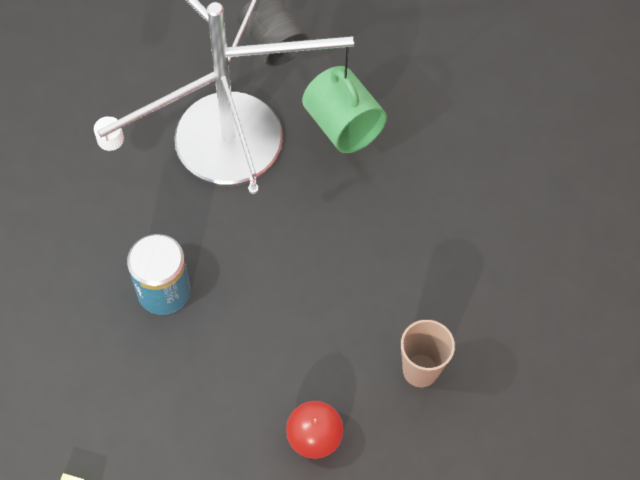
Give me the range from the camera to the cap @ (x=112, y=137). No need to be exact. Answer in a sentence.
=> The camera is 1.5 m from the cap @ (x=112, y=137).
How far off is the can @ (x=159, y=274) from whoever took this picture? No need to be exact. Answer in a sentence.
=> That's 1.5 m.
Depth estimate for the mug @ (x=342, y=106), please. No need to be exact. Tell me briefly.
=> Maybe 1.6 m.
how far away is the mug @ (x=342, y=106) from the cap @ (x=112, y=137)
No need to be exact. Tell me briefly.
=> Roughly 0.3 m in a straight line.
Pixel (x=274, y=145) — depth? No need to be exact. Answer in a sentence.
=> I'd estimate 1.7 m.
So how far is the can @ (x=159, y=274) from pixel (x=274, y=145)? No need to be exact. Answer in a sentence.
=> They're about 0.3 m apart.
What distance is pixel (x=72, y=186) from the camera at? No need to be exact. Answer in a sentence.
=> The camera is 1.7 m from pixel (x=72, y=186).
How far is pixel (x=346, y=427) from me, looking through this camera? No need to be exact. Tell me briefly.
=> About 1.5 m from the camera.
